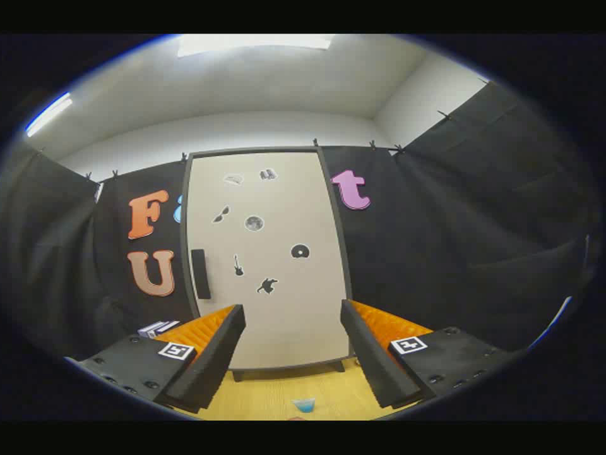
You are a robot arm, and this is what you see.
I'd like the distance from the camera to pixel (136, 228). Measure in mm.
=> Estimated at 903 millimeters.
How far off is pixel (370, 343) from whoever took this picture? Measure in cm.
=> Looks like 8.6 centimeters.
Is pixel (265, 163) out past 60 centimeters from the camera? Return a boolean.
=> false
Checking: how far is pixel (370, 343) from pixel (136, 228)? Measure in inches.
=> Looks like 50.5 inches.
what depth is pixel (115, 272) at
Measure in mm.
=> Depth: 777 millimeters.
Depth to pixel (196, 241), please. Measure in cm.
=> I'd estimate 33.7 centimeters.
